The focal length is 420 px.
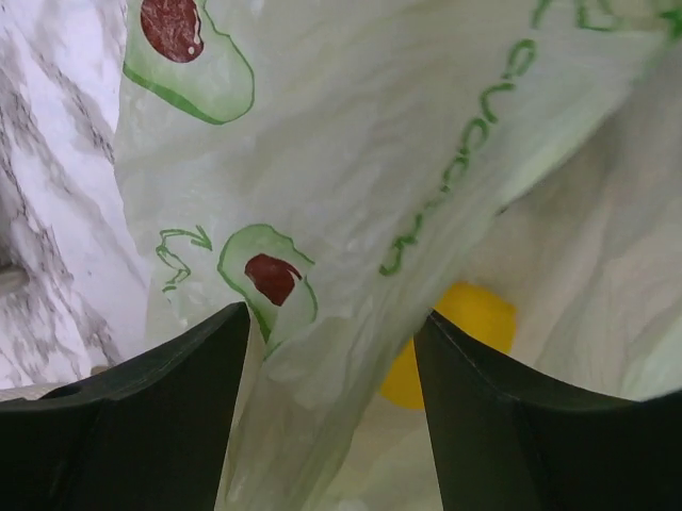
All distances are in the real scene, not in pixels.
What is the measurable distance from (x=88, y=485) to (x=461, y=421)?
0.07 m

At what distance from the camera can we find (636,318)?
0.23 m

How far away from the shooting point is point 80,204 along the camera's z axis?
315mm

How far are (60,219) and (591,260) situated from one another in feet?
1.23

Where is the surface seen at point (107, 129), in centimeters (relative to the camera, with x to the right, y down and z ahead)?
(-16.2, -9.0, 28.2)

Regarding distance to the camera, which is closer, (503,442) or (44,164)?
(503,442)

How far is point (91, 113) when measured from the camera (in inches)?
11.04

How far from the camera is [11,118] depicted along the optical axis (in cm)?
30.2

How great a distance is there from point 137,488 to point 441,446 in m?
0.07

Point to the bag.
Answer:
(352, 160)

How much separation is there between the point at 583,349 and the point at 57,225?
1.284 feet

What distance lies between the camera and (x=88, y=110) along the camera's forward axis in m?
0.28

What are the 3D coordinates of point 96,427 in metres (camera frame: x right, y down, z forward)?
(-0.037, 0.025, 0.061)

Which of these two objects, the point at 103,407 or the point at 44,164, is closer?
the point at 103,407

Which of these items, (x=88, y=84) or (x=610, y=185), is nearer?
(x=610, y=185)

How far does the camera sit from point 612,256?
0.22 meters

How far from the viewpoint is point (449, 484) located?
10.0 cm

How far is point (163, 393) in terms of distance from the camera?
0.271 feet

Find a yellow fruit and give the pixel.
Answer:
(483, 315)
